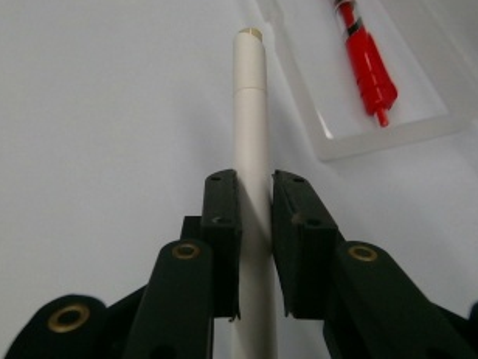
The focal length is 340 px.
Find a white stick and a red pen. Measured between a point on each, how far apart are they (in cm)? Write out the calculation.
White stick: pixel (253, 330), depth ≈ 8.5 cm
Red pen: pixel (376, 87), depth ≈ 15.3 cm
Gap across the image ≈ 10.1 cm
Depth gap = 15.3 − 8.5 = 6.8 cm
Distance = √(gap across the image² + depth gap²) = √(10.1² + 6.8²) = 12.2 cm
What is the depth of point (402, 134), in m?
0.150
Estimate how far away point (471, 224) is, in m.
0.132
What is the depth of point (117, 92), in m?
0.175
